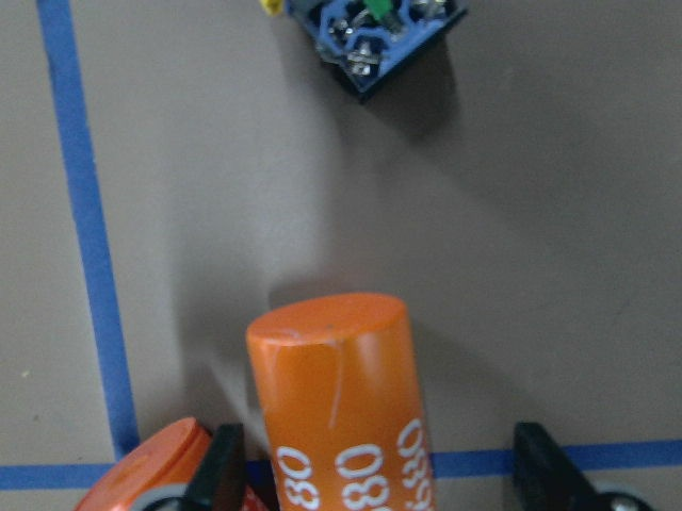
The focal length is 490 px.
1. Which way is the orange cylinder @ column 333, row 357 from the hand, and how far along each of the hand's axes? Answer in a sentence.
The three-part move needed to put the fingertips on the orange cylinder @ column 333, row 357 is 0.6 inches left, 1.5 inches up and 1.7 inches back.
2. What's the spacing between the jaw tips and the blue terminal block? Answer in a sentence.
The gap from the gripper tips to the blue terminal block is around 4.7 inches.
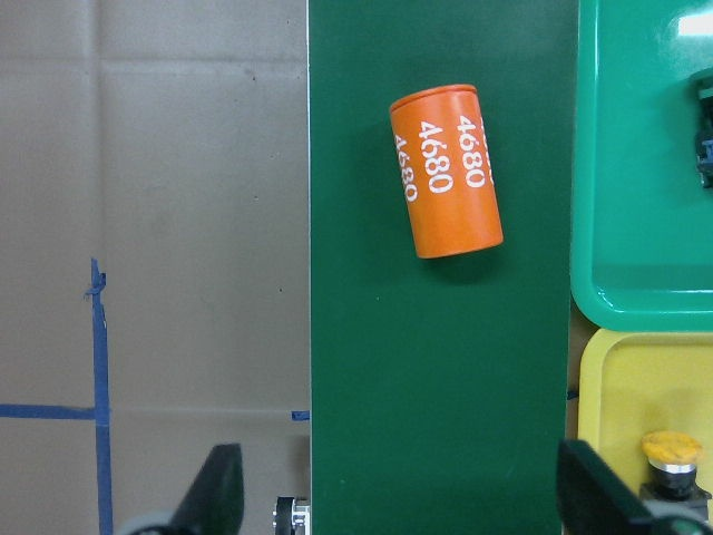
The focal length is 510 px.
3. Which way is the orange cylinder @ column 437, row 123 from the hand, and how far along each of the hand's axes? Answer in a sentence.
The three-part move needed to put the fingertips on the orange cylinder is 1.0 inches right, 4.8 inches up and 4.2 inches forward.
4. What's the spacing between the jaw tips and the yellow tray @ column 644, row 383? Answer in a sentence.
The gap from the gripper tips to the yellow tray is around 11.1 inches.
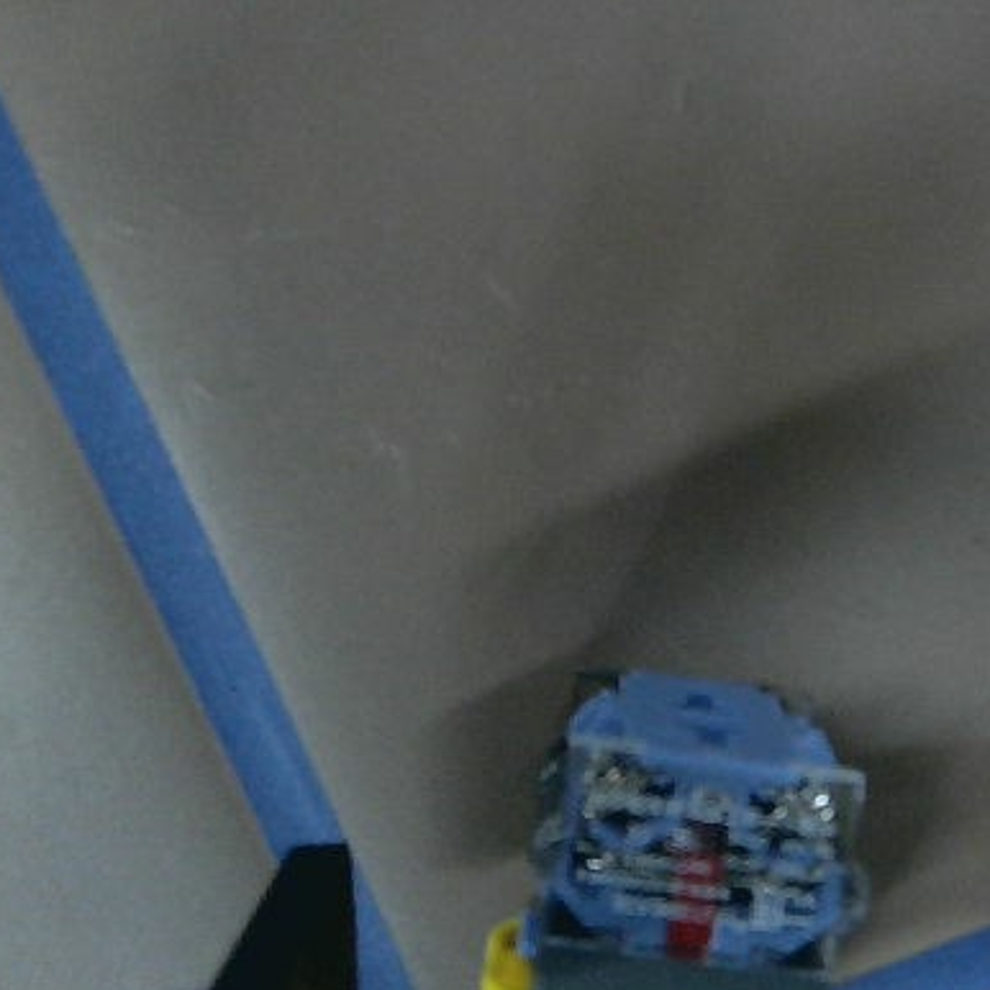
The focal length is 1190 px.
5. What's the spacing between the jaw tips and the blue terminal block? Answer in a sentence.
The gap from the gripper tips to the blue terminal block is around 1.3 inches.
